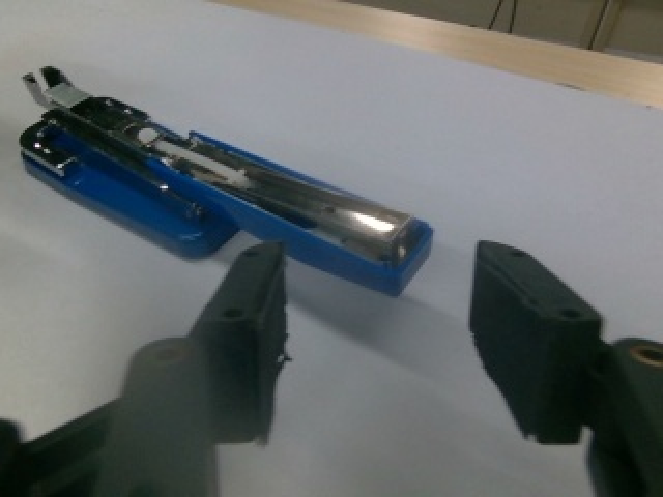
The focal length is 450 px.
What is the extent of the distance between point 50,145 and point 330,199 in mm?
157

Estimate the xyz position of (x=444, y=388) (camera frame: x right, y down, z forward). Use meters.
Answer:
(0.035, 0.044, 0.140)

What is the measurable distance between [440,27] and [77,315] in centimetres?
34.4

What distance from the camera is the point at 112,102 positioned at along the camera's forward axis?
0.240 m

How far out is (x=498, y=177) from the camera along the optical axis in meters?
0.206

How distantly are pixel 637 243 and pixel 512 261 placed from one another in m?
0.121

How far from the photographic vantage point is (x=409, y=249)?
0.133 m

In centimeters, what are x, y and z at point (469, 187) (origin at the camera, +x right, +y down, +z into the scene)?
(6.2, -2.8, 20.3)

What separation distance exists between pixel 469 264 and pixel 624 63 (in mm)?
248

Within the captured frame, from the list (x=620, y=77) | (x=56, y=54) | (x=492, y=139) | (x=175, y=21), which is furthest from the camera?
(x=175, y=21)

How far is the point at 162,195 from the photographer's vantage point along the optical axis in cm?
18.7

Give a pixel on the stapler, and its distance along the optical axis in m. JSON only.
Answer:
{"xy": [139, 208], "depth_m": 0.193}

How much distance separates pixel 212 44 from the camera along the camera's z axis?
0.322 meters

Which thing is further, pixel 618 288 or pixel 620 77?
pixel 620 77

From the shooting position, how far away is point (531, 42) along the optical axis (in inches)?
13.46

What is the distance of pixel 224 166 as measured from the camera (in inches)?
6.72

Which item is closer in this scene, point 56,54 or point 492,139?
point 492,139

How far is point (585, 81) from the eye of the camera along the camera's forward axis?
298mm
